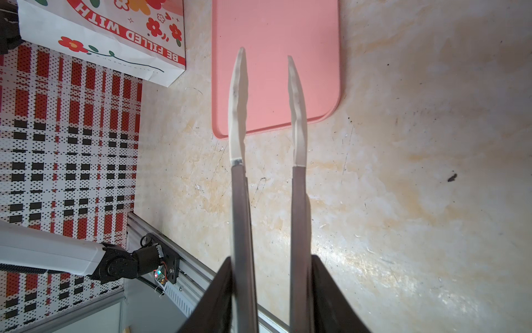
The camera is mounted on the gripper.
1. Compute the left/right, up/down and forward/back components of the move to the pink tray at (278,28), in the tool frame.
right 1.9 cm, up 13.4 cm and forward 30.7 cm
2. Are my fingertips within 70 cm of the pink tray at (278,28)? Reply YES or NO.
YES
